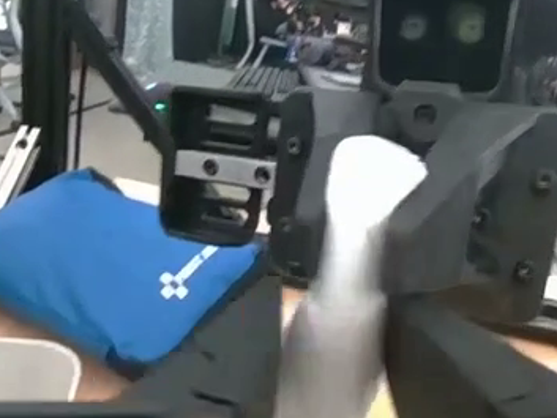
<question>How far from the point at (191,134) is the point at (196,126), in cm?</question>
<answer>0.3 cm</answer>
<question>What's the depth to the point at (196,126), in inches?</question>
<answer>7.5 in</answer>
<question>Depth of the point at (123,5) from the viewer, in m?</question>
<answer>4.696 m</answer>
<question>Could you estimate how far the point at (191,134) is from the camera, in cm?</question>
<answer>19.2 cm</answer>
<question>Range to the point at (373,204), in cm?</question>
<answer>9.9 cm</answer>
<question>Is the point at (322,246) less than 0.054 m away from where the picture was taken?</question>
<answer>no</answer>
